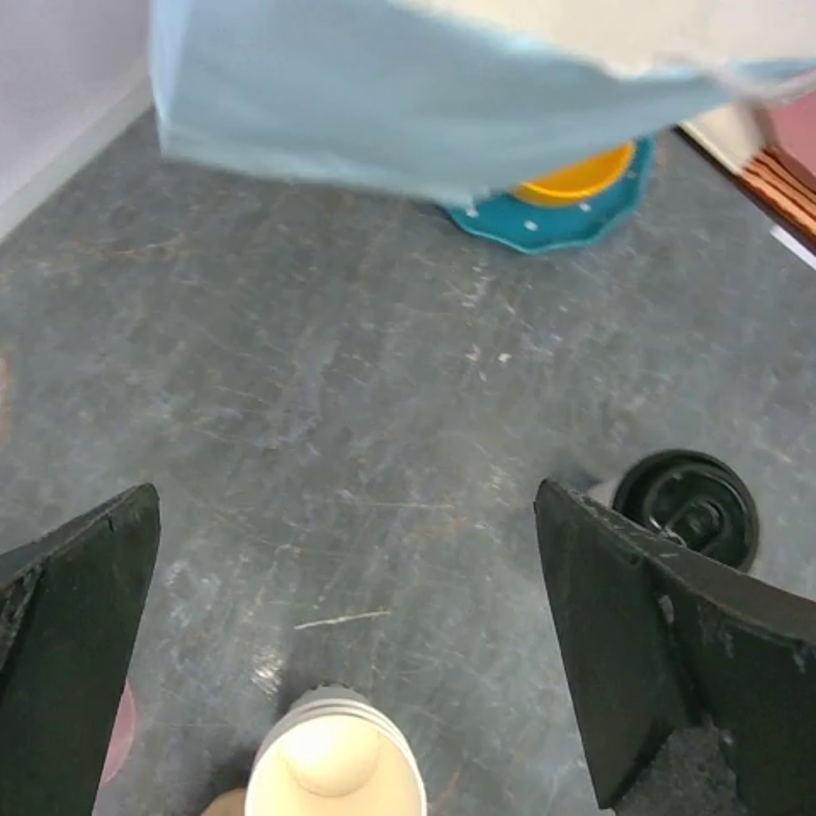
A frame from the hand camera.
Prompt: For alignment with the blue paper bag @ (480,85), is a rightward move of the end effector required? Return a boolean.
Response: true

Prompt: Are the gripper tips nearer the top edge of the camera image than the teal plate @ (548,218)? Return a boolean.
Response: False.

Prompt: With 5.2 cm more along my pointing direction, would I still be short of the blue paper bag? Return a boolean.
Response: true

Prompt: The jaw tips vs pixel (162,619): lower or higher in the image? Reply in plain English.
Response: The jaw tips are higher in the image.

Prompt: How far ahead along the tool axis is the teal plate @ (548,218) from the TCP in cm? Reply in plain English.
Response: The teal plate: 37.8 cm.

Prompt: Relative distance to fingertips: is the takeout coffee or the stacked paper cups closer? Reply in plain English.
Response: The stacked paper cups are closer.

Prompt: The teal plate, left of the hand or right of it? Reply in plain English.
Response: The answer is right.

